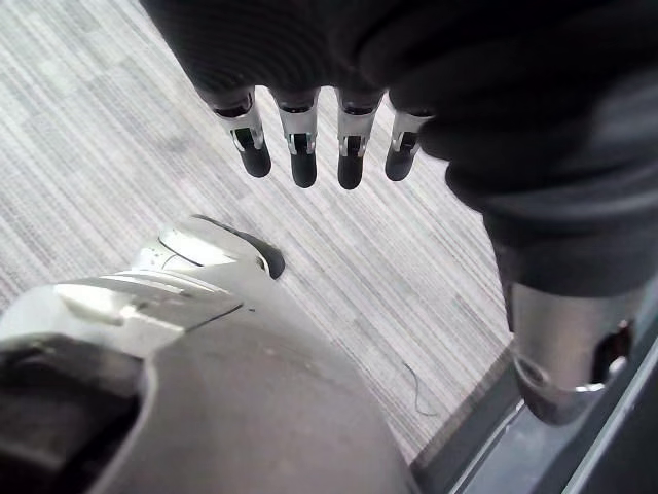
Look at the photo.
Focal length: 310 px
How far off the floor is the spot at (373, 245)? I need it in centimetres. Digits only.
0.0
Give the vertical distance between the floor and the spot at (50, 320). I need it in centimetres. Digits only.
45.3
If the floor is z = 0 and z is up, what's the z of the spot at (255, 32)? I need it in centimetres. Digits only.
52.9
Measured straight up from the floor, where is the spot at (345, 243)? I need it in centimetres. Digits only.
0.0
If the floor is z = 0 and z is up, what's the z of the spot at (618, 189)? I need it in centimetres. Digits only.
55.3
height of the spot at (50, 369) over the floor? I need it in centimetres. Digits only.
48.9
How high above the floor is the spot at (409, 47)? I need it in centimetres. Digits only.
54.8
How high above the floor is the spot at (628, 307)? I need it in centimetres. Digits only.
54.0
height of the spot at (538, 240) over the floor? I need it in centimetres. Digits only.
53.9
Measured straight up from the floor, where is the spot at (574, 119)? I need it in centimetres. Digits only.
55.7
